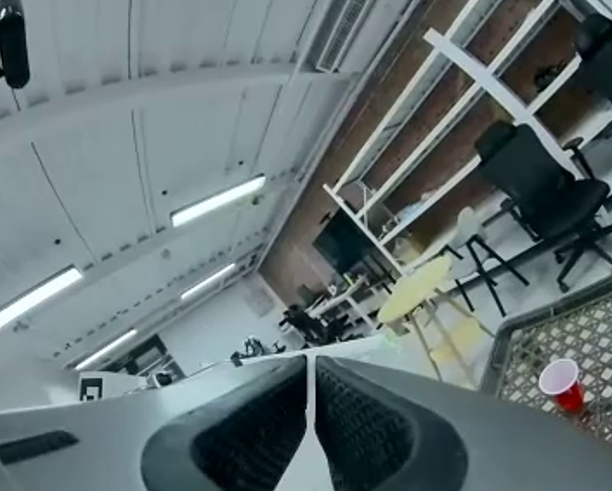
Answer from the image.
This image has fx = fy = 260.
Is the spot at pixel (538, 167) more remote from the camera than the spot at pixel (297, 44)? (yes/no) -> No
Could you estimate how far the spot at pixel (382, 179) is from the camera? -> 3.28 m
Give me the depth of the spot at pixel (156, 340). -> 4.95 m
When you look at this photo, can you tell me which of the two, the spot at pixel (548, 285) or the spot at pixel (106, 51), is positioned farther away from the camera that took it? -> The spot at pixel (548, 285)
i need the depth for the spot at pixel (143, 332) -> 4.74 m
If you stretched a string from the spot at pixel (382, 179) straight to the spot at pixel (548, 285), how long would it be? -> 2.28 m
